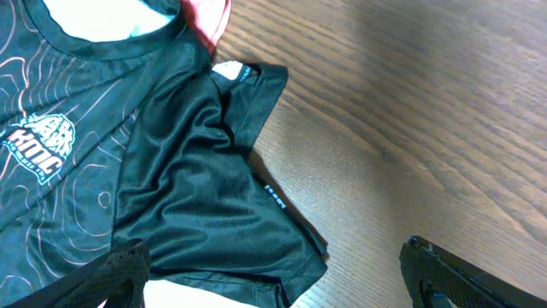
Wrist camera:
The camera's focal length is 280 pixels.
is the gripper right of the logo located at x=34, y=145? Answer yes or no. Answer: yes
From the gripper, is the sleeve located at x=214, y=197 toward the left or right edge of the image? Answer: left
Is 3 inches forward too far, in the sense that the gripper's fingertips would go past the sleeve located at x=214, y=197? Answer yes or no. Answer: no
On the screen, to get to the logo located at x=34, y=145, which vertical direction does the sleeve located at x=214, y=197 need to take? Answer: up
